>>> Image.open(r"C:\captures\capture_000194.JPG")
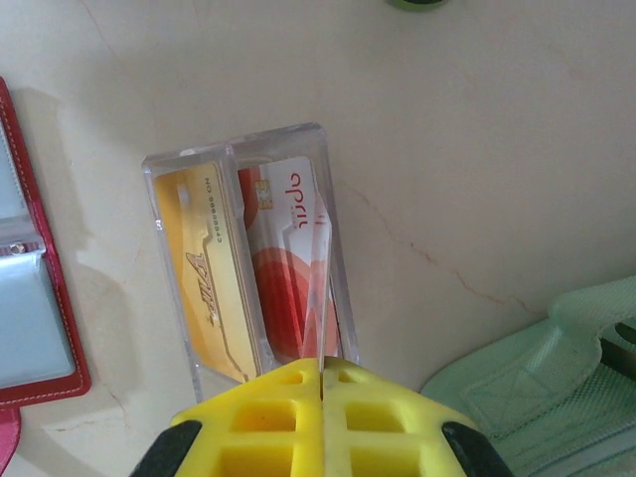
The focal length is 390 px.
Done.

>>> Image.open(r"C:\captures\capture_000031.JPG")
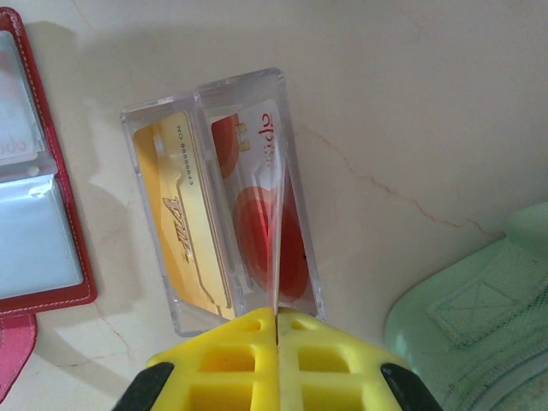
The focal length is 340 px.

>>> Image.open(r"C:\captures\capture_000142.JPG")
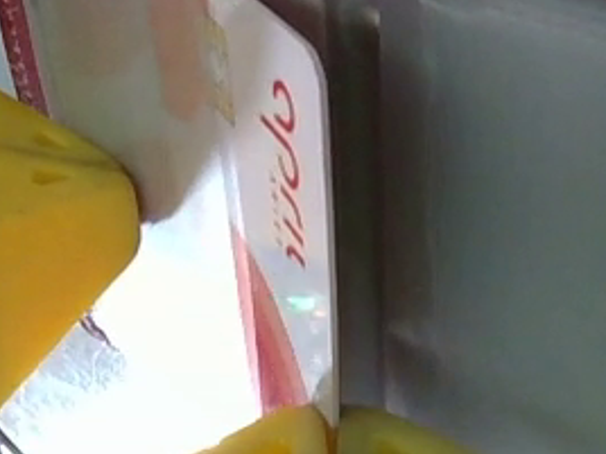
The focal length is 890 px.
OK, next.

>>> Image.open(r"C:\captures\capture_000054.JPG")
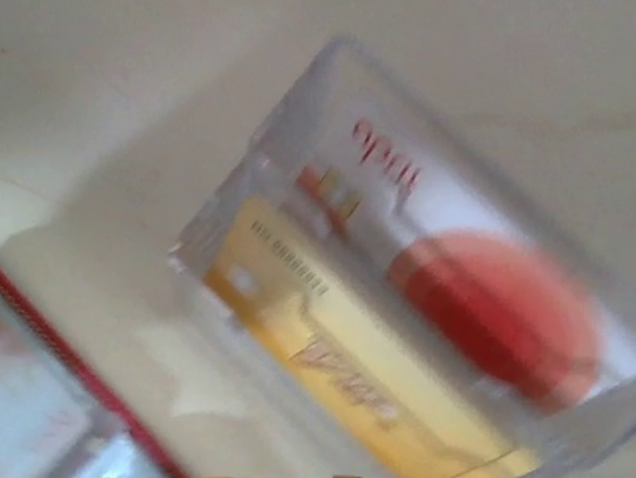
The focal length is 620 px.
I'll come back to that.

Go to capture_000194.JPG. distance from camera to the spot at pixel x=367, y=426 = 2.8 inches
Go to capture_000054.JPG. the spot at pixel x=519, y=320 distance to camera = 5.5 inches
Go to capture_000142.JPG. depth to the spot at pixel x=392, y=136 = 3.9 inches
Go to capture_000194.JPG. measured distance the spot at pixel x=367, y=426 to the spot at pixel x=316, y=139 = 5.5 inches
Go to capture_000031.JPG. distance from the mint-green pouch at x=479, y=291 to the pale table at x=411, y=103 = 3.9 inches
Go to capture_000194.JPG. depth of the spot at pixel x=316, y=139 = 7.2 inches
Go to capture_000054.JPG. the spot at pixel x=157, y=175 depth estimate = 8.0 inches
